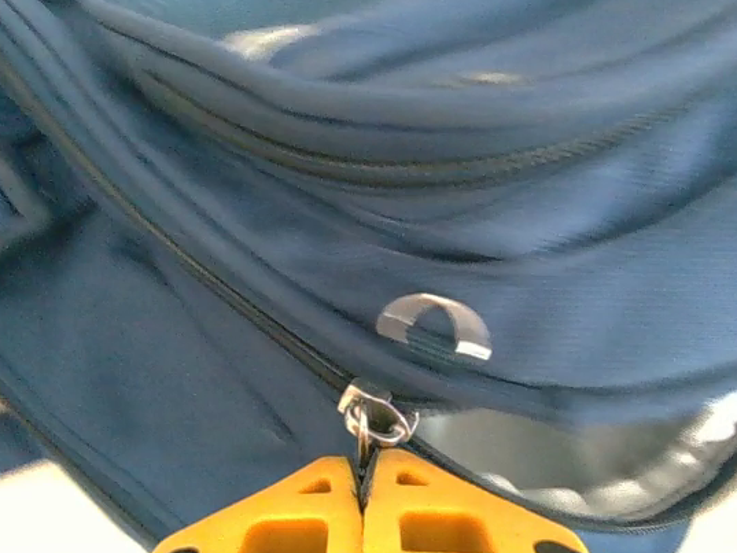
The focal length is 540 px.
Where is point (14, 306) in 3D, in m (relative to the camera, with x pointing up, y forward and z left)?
(-0.011, 0.186, 0.126)

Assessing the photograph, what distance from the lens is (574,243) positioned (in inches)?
3.33

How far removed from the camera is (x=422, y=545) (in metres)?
0.073

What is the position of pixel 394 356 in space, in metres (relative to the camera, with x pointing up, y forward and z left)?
(-0.014, 0.094, -0.005)

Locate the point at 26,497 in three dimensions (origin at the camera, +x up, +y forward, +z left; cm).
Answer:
(-8.3, 19.4, 12.8)

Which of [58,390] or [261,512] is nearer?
[261,512]

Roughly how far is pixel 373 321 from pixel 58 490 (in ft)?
0.573

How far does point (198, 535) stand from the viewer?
6.5 cm

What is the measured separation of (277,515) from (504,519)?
1.16 inches

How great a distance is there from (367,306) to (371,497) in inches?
1.31

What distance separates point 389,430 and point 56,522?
0.175 m

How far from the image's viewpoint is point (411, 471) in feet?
0.268

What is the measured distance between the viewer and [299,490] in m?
0.077

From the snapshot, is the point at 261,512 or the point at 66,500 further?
the point at 66,500

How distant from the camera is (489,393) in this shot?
3.49 inches

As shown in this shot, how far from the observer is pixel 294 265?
9.9cm

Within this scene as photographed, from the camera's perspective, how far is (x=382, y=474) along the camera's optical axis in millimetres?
80

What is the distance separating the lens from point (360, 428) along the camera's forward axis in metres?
0.088

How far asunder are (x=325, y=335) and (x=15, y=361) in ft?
0.478

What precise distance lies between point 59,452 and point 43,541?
46 mm
